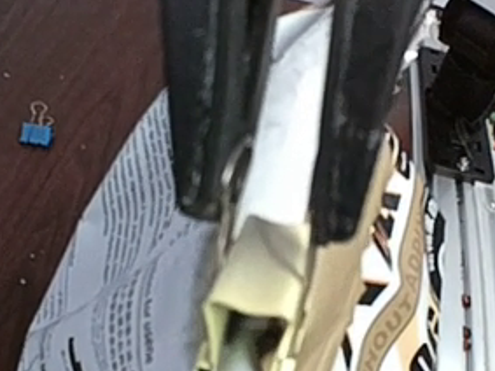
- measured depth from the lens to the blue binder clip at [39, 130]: 18 inches
